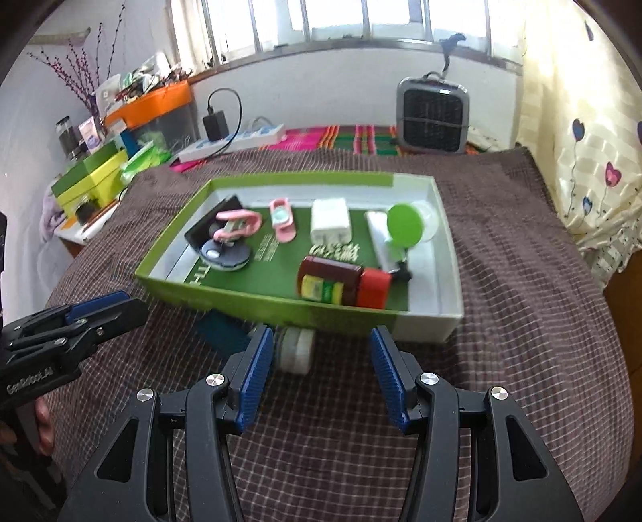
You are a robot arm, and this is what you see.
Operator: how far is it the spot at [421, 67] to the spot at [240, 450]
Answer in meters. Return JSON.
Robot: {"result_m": 0.650}
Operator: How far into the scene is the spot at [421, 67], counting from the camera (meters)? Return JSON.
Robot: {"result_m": 0.364}
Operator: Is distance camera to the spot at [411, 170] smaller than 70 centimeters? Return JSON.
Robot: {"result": true}
